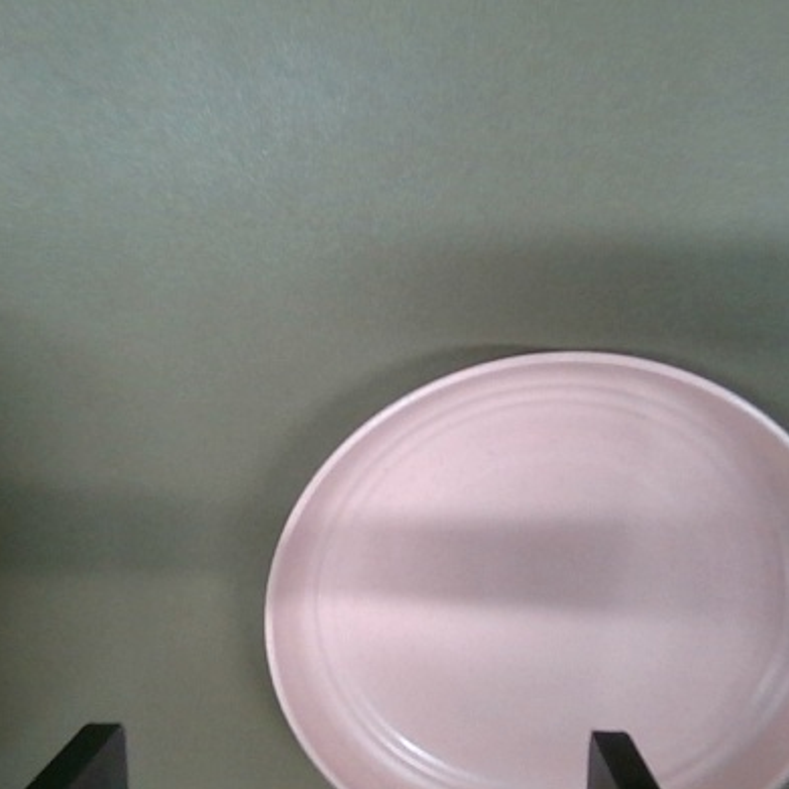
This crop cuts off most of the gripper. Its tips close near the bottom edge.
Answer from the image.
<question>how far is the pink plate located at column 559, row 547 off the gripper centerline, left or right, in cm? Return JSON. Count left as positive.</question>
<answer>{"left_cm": -6.4}</answer>
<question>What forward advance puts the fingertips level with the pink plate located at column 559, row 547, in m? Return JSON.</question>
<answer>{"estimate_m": 0.116}</answer>
